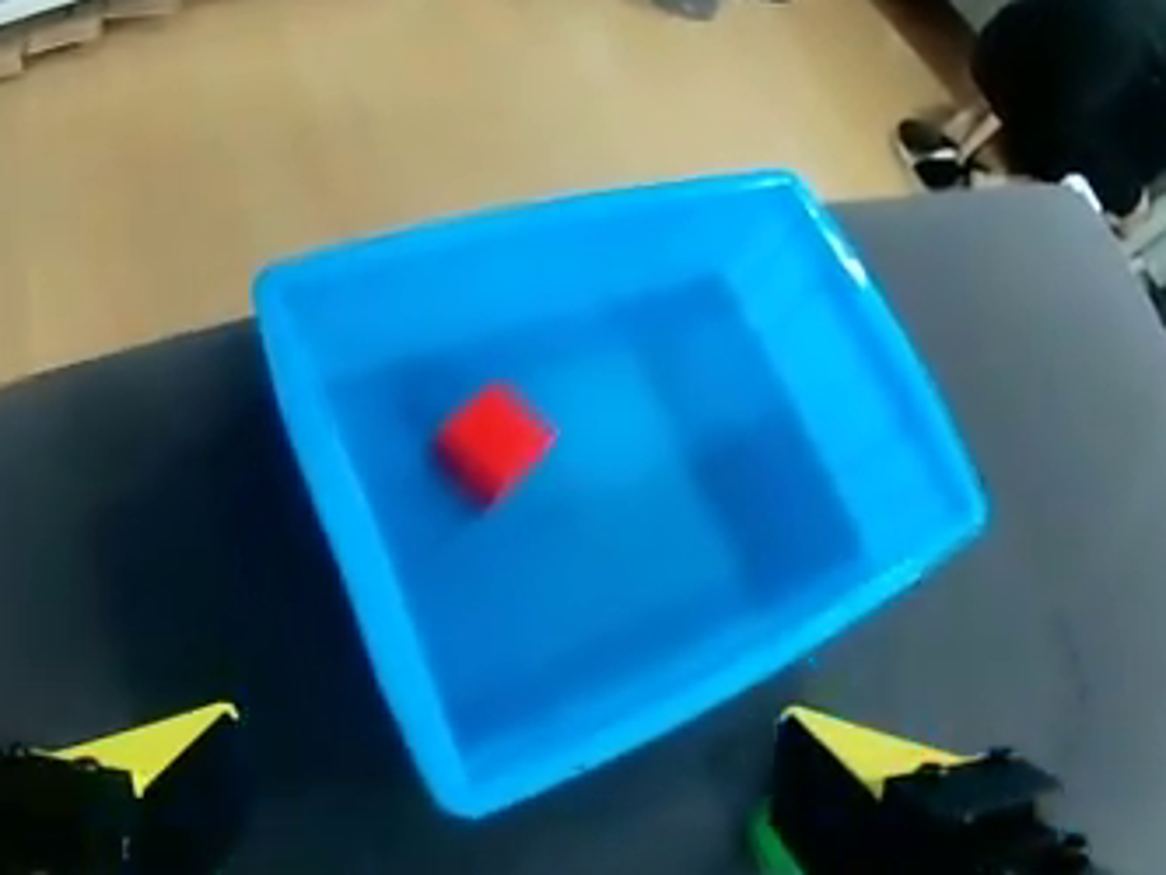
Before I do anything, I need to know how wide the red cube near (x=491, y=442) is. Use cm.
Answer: 3.3 centimeters
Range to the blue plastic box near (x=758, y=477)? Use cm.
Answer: 30.0 centimeters
